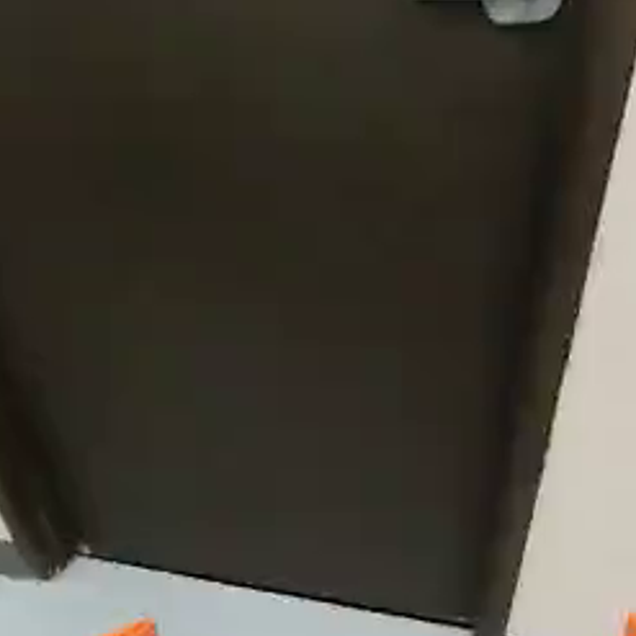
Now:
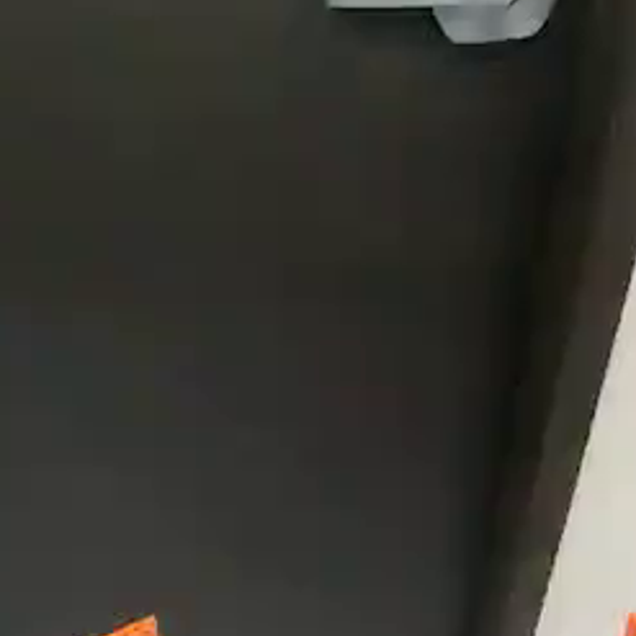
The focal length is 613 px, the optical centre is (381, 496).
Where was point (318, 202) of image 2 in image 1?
[394, 139]
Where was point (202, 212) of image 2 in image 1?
[312, 145]
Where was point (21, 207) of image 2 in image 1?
[186, 140]
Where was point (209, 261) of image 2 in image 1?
[314, 183]
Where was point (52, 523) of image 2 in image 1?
[173, 397]
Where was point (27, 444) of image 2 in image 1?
[164, 327]
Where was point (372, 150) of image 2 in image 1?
[435, 101]
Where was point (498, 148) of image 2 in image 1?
[524, 100]
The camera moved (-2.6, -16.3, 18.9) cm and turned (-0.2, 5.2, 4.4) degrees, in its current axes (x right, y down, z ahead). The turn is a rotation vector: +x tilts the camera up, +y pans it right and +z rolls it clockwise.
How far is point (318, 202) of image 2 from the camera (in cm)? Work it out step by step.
Same point in image 1: (394, 139)
Lens distortion: small
With the camera's turn undone = (394, 139) rotated by (0.2, -5.2, -4.4) degrees = (311, 137)
Shift in y = 137 - 202 = -65 px
Pixels from centre = 137 - 496 = -359 px
Depth = (focal length * move down - pixels from centre * move ahead) / shift = (613 * (-16.3) - (-359) * 18.9) / (-65) = (-9991.9 - (-6785.1)) / (-65) = -3206.8 / (-65) = 49.3 cm
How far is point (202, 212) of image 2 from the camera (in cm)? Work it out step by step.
Same point in image 1: (312, 145)
Lens distortion: small
With the camera's turn undone = (312, 145) rotated by (0.2, -5.2, -4.4) degrees = (227, 145)
Shift in y = 145 - 212 = -67 px
Pixels from centre = 145 - 496 = -351 px
Depth = (focal length * move down - pixels from centre * move ahead) / shift = (613 * (-16.3) - (-351) * 18.9) / (-67) = (-9991.9 - (-6633.9)) / (-67) = -3358 / (-67) = 50.1 cm
